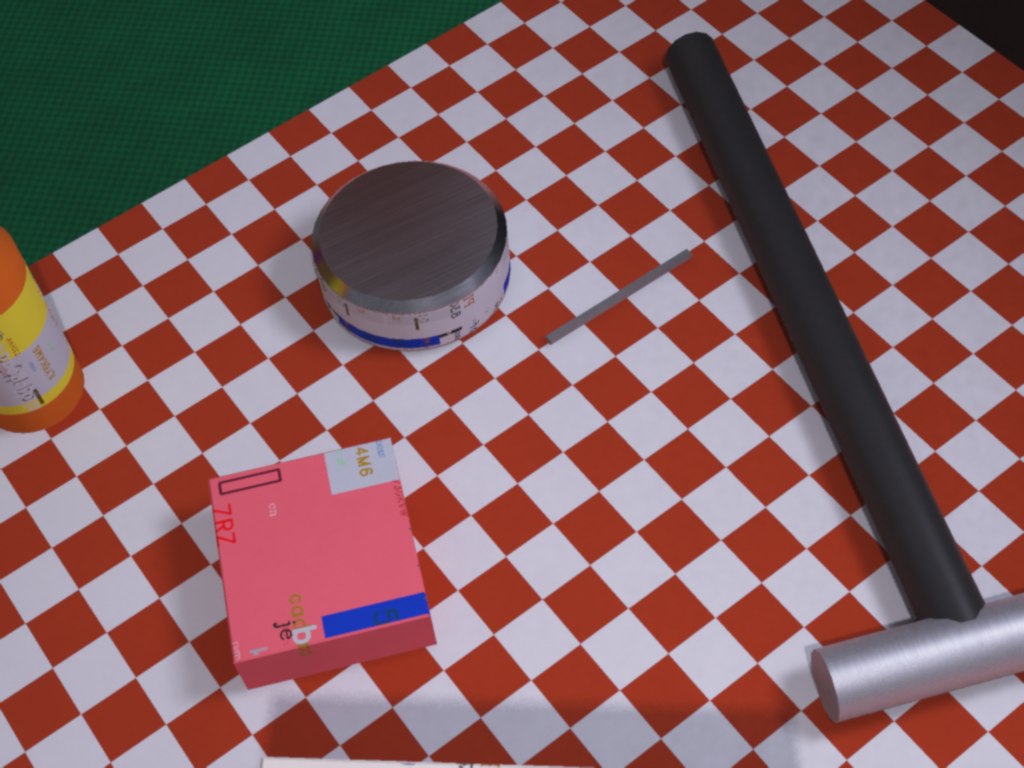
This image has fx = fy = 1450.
**Question:** Give me the range from the camera to the can at (412,255).
**Answer:** Approximately 61.6 centimetres

**Question:** Estimate the distance between the camera and the box at (318,564).
**Answer:** Approximately 54.7 centimetres

**Question:** how far is the hammer at (861,429) from the can at (412,255) in real life
**Answer:** Approximately 19.9 centimetres

**Question:** Which is further off, the point at (744,49) or the point at (294,522)?
**Answer:** The point at (744,49)

**Question:** I'm checking: the hammer at (861,429) further than 100 centimetres from the camera? True or false?
**Answer:** False

**Question:** please estimate depth for the point at (161,752)
**Answer:** Approximately 53.8 centimetres

